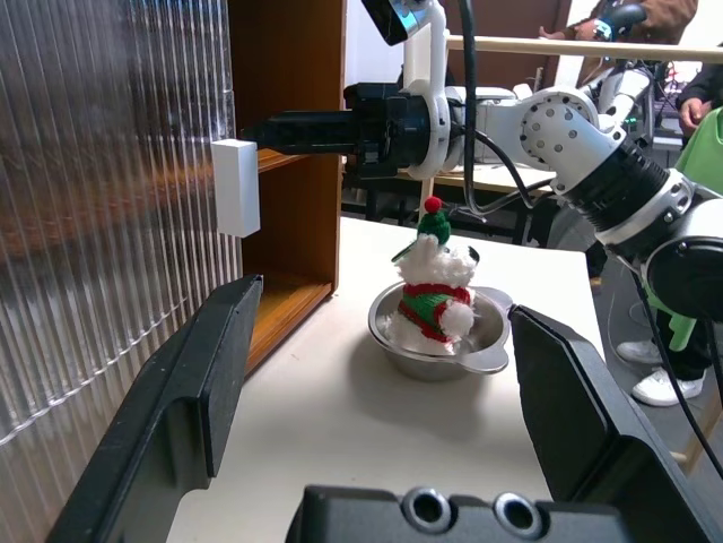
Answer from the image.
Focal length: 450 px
<question>The toy near (435, 284) is how far from the camera in centimetres? Leave out the unit.</question>
<answer>35.8</answer>
<question>Estimate the distance that separates point (42, 140) and the toy near (435, 284). (Unit: centimetres) Leave out the unit.</question>
<answer>27.1</answer>
<question>the camera and the dish near (452, 354) less than 60 cm apart?</question>
<answer>Yes</answer>
<question>Between point (62, 275) and the dish near (452, 354), how far is it in centimetres? Leave out the unit.</question>
<answer>26.2</answer>
<question>how far away is point (426, 129) from the camera in this shot
(Unit: centimetres) Leave out the unit.</question>
<answer>28.5</answer>
